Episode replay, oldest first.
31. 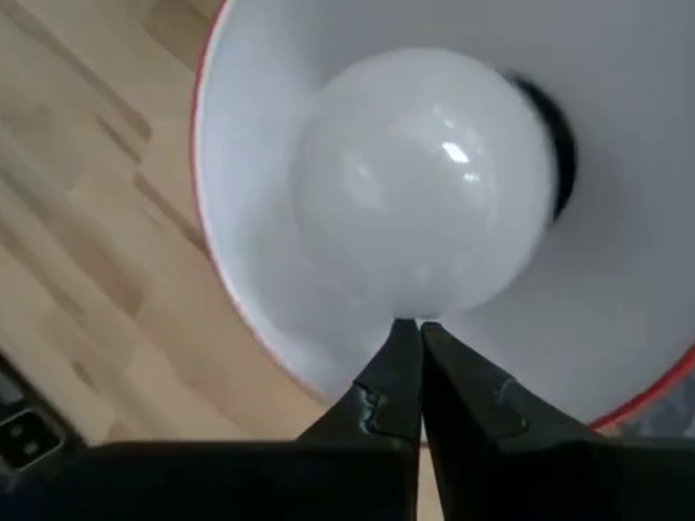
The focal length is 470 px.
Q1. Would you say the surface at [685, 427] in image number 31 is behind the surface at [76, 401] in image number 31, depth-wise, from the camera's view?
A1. No.

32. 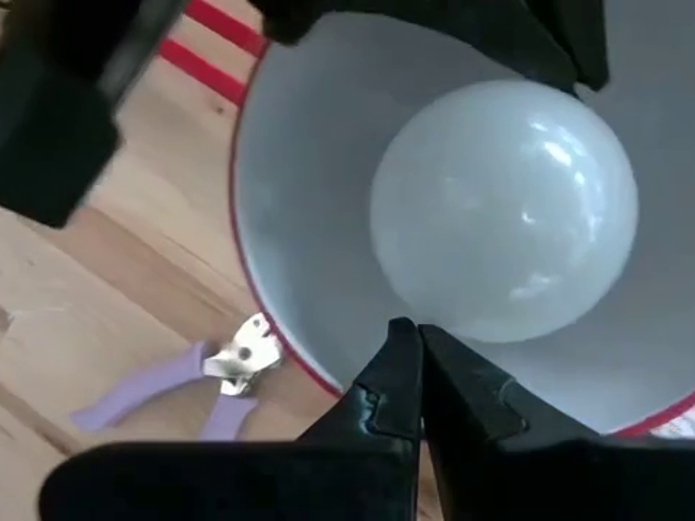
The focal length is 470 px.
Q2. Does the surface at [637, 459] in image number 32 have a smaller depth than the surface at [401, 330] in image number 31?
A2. Yes.

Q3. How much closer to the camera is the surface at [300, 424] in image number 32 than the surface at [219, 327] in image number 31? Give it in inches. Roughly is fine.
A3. 3 inches.

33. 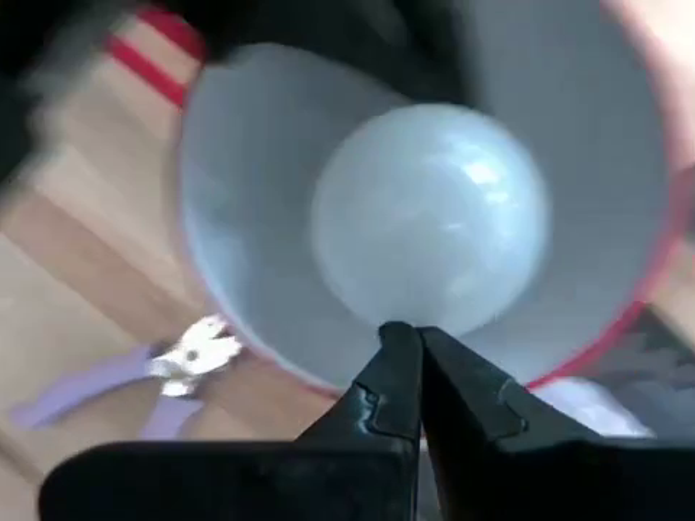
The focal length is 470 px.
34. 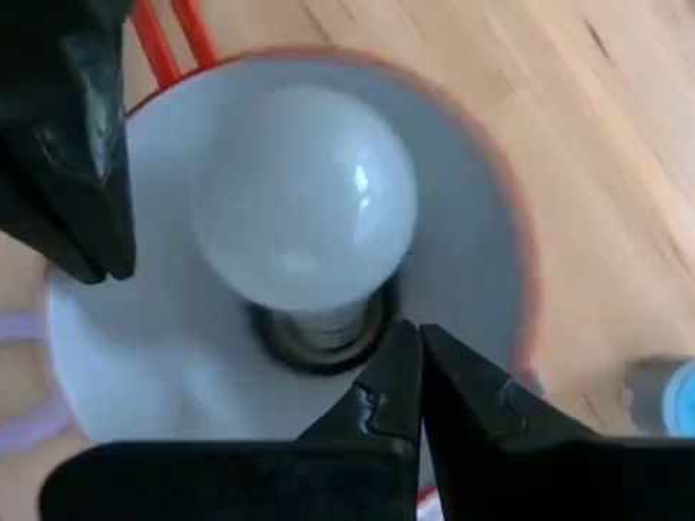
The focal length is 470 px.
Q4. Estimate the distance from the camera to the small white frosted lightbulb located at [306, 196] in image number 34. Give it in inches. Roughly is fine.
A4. 4 inches.

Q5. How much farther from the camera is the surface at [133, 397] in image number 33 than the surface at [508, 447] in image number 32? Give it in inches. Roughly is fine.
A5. 7 inches.

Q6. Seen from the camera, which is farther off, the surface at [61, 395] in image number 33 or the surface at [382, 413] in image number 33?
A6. The surface at [61, 395] in image number 33.

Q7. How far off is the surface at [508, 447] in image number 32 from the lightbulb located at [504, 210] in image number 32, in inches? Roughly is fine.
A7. 2 inches.

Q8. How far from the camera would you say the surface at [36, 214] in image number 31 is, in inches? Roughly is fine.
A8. 14 inches.

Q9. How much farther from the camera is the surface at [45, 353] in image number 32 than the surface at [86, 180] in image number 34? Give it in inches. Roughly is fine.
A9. 7 inches.

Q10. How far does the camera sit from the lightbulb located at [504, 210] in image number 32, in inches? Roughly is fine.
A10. 4 inches.

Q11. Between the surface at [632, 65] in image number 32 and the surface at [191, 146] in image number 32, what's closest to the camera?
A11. The surface at [632, 65] in image number 32.

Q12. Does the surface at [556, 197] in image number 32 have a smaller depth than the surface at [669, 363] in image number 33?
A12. Yes.

